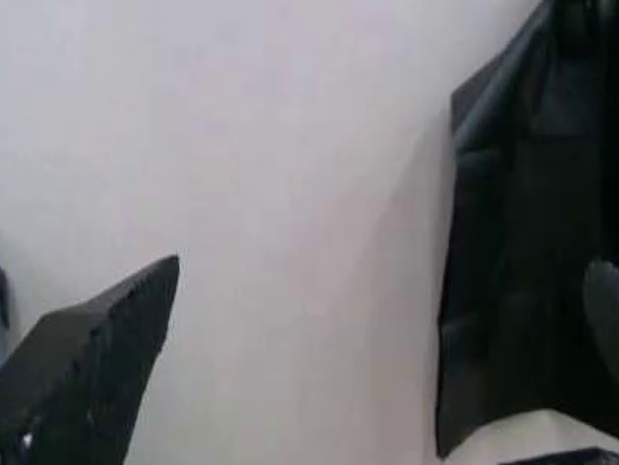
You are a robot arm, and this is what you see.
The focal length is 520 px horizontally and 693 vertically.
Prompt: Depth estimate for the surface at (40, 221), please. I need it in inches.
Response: The surface at (40, 221) sits about 20.6 in away.

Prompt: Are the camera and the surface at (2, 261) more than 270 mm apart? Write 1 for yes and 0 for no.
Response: 1

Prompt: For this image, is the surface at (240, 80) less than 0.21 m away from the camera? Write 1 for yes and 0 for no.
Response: 0

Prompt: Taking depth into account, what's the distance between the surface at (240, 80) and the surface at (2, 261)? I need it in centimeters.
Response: Approximately 27.8 cm.

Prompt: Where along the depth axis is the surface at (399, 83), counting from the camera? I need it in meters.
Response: About 0.501 m from the camera.

